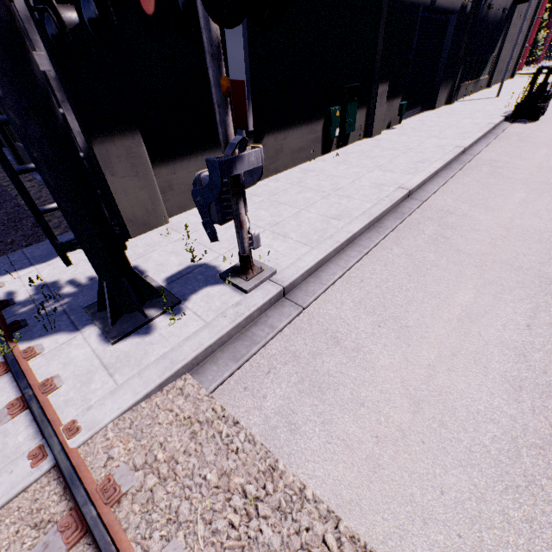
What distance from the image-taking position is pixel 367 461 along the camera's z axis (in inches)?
104

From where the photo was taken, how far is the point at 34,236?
6648 millimetres

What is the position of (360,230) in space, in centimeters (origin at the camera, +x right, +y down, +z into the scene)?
(176, -95, 578)

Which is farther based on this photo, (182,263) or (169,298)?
(182,263)

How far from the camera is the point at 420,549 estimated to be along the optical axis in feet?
7.05

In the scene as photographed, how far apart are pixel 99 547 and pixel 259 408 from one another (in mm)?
1631

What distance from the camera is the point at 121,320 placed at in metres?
3.94

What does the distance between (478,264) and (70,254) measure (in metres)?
7.88

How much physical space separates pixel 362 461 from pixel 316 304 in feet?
7.21

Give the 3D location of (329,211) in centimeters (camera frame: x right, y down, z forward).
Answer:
(125, -151, 649)

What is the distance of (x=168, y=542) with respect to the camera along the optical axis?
2.10 m

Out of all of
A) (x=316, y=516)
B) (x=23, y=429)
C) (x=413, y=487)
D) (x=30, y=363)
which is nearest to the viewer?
(x=316, y=516)

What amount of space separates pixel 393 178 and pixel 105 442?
861 cm

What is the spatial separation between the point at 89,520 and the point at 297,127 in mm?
9701

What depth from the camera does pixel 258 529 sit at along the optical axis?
2.19 meters

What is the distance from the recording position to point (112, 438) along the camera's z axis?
273 cm

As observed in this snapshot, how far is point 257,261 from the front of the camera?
4836mm

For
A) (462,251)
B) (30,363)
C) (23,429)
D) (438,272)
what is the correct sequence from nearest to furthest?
(23,429) < (30,363) < (438,272) < (462,251)

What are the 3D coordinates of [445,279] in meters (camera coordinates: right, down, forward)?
(2.89, 0.05, 4.70)

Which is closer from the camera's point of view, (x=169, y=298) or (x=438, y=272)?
(x=169, y=298)

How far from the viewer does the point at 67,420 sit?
2.88 metres

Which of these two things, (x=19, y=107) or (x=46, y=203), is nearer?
(x=19, y=107)

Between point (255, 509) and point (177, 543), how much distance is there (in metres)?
0.62
